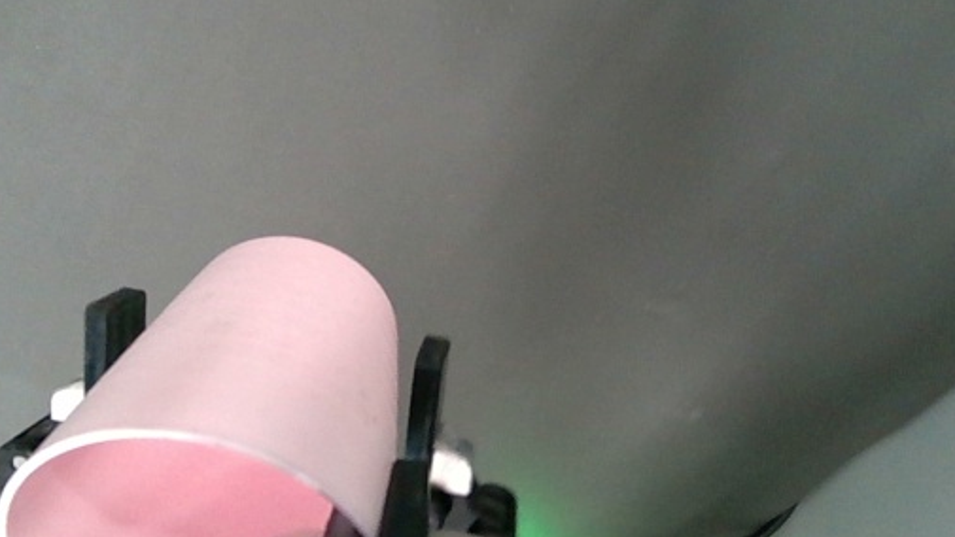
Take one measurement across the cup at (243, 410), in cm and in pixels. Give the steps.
True size ≈ 8.6 cm
Opposite edges: (14, 476), (396, 367)
Size in pixels = √((396 − 14)² + (476 − 367)²) = 397 px
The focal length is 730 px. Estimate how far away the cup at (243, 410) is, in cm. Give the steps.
Depth = focal length × true size / size in pixels = 730 × 8.6 / 397 = 15.8 cm
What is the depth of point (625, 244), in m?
0.612
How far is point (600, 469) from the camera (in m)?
0.757
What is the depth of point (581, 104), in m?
0.544
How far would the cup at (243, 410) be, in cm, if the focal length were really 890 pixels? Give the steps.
Depth = focal length × true size / size in pixels = 890 × 8.6 / 397 = 19.3 cm
